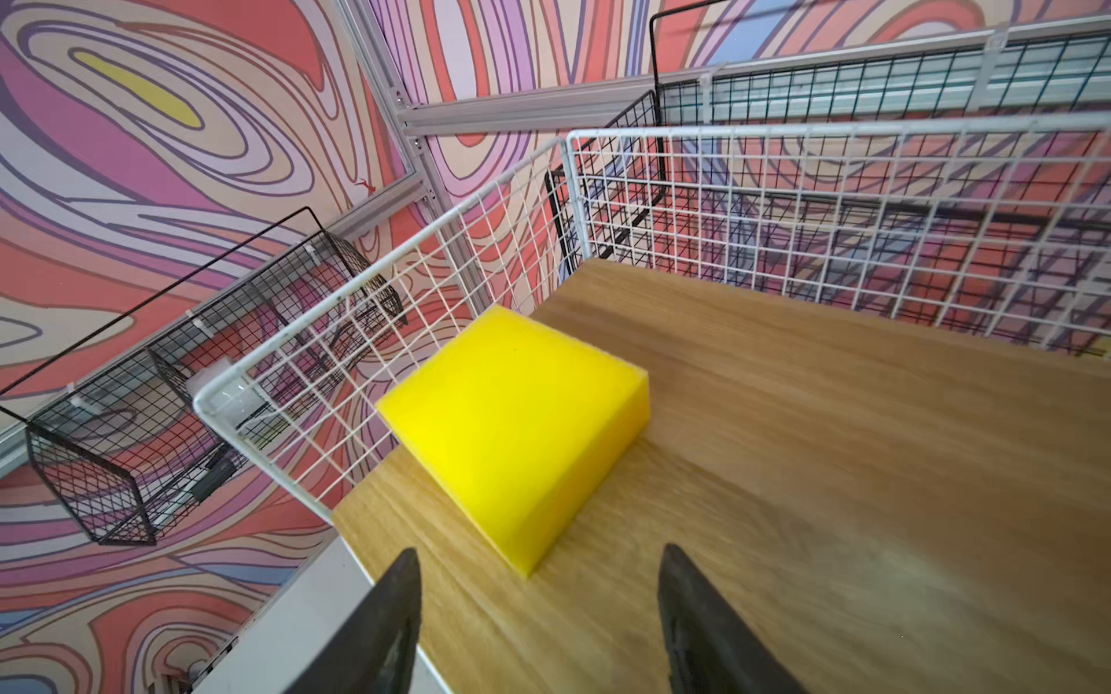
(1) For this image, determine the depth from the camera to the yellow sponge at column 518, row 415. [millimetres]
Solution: 137 mm
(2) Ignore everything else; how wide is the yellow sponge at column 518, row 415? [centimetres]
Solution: 7.1 cm
